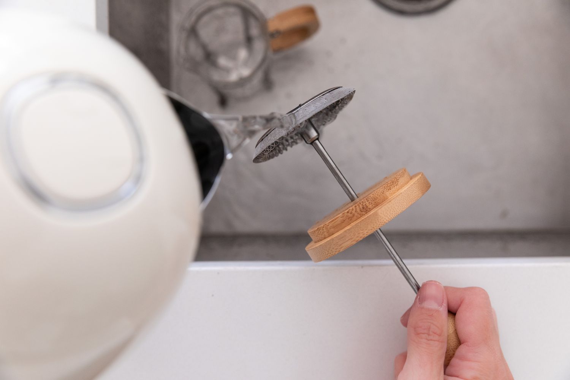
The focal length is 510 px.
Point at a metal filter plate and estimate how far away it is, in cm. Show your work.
Position in the image: (301, 114)
Opposite edges: (253, 159), (352, 88)
Apparent span = sqrt((352 - 253)^2 + (159 - 88)^2) = 122 px
Actual span: about 8.6 cm
Distance from the camera = focal length * actual span / apparent span = 510 * 8.6 / 122 = 36.0 cm
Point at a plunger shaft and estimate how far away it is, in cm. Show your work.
Position in the image: (353, 196)
Opposite edges: (305, 127), (418, 290)
Apparent span = sqrt((418 - 305)^2 + (290 - 127)^2) = 198 px
Actual span: about 14.7 cm
Distance from the camera = focal length * actual span / apparent span = 510 * 14.7 / 198 = 37.9 cm
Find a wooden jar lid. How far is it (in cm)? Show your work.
Position in the image: (364, 214)
Opposite edges: (307, 252), (424, 175)
Apparent span = sqrt((424 - 307)^2 + (252 - 175)^2) = 140 px
Actual span: about 9.4 cm
Distance from the camera = focal length * actual span / apparent span = 510 * 9.4 / 140 = 34.2 cm
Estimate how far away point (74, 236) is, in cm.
21.1
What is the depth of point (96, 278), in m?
0.216
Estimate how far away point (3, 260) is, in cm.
20.9
